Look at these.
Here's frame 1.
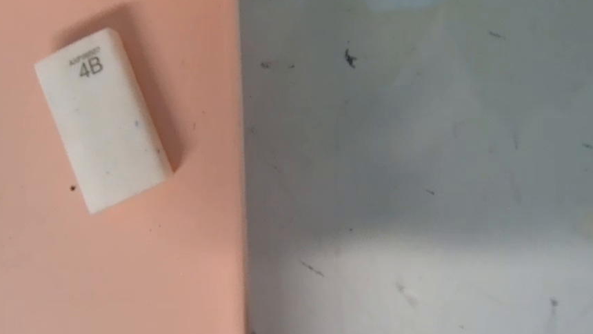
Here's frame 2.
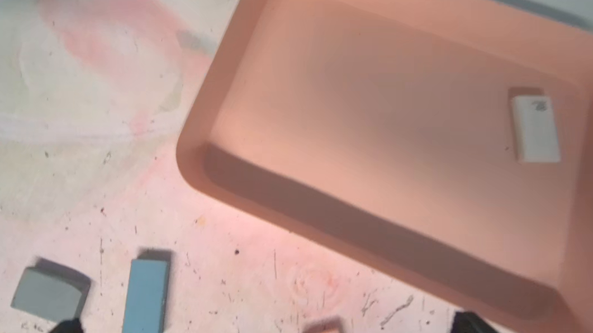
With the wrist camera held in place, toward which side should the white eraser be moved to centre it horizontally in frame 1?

right

